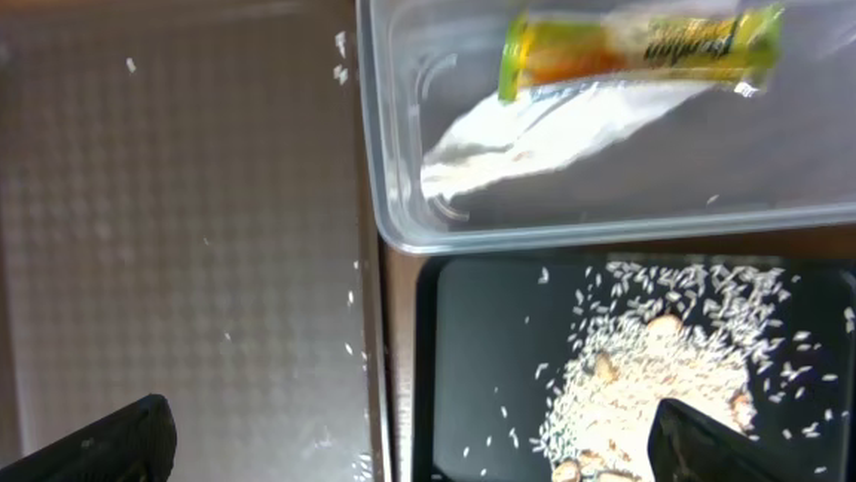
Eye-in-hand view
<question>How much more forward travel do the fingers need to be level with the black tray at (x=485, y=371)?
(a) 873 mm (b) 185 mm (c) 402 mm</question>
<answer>(b) 185 mm</answer>
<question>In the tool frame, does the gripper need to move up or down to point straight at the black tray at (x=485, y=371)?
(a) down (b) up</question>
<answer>(a) down</answer>
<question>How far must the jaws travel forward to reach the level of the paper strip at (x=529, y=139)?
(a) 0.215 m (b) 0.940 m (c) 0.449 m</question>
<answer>(a) 0.215 m</answer>
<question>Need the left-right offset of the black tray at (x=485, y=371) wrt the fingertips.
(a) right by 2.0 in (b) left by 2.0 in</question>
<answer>(a) right by 2.0 in</answer>
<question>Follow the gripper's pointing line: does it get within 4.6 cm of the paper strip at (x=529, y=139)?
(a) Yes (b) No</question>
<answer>(b) No</answer>
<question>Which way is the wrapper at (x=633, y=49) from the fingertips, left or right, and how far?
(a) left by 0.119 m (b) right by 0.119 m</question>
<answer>(b) right by 0.119 m</answer>
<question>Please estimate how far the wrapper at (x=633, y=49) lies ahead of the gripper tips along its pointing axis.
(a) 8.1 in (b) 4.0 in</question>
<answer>(a) 8.1 in</answer>
